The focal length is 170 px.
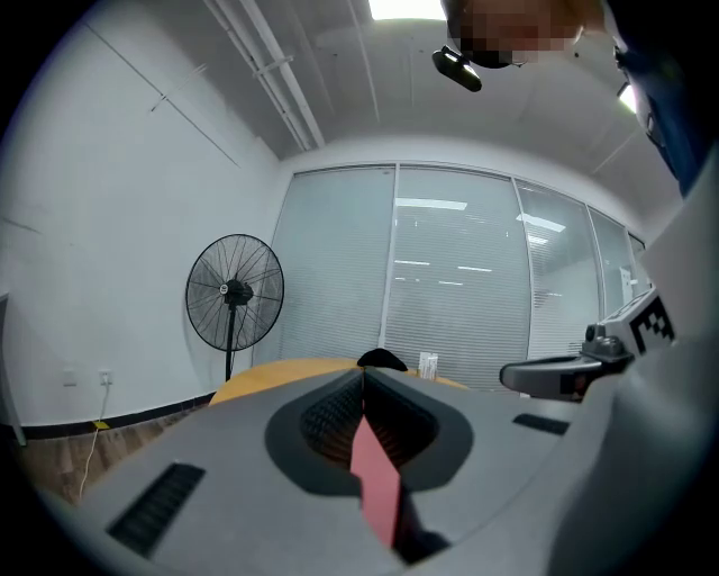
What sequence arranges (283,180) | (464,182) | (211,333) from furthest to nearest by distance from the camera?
(283,180) > (464,182) > (211,333)

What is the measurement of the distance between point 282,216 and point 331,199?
1.619 feet

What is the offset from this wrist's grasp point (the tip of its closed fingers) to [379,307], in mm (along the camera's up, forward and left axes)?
(-82, 1029, -123)

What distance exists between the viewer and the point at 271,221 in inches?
56.11

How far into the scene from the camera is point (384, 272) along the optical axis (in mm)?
1175

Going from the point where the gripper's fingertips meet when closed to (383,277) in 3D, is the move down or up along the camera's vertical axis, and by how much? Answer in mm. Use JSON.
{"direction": "up", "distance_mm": 126}

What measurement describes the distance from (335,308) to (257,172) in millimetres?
1536

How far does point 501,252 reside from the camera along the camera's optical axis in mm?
1031

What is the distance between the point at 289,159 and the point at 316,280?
1.52m

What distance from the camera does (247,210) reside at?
130.3 centimetres

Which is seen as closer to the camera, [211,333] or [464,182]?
[211,333]

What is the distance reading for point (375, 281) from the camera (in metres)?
1.18

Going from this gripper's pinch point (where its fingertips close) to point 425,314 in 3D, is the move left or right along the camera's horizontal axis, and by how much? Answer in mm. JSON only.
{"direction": "right", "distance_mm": 423}

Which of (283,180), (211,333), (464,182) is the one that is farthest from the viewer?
(283,180)

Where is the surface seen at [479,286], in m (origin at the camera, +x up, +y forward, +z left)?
(0.010, 1.030, -0.822)

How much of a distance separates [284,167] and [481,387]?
2680 mm

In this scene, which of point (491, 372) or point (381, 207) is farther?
point (381, 207)

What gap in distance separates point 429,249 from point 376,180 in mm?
768

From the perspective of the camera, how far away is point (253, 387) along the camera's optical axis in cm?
43.1

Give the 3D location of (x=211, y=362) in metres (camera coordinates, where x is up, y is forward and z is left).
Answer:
(-0.591, 1.017, 1.164)

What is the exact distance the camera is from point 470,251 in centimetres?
108.2

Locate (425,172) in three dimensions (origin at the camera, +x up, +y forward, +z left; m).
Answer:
(1.004, 1.260, -0.569)

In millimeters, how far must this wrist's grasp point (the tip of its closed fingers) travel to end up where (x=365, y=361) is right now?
860

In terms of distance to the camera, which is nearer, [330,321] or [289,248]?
[330,321]

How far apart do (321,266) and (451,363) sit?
1.15 metres

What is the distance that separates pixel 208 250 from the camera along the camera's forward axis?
803mm

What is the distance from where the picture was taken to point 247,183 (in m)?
1.25
